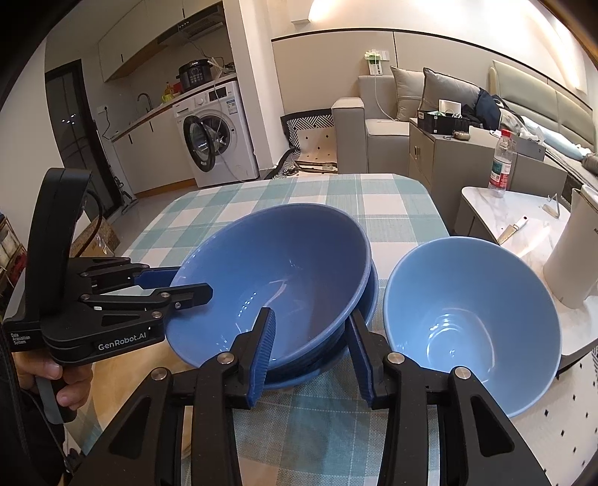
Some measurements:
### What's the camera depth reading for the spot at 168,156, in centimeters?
172.2 centimeters

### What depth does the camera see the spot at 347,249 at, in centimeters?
18.3 centimeters

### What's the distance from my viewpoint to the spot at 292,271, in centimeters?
22.9 centimeters

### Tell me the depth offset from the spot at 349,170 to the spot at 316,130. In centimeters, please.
49.8 centimeters

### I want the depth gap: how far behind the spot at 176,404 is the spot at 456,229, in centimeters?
57.9 centimeters

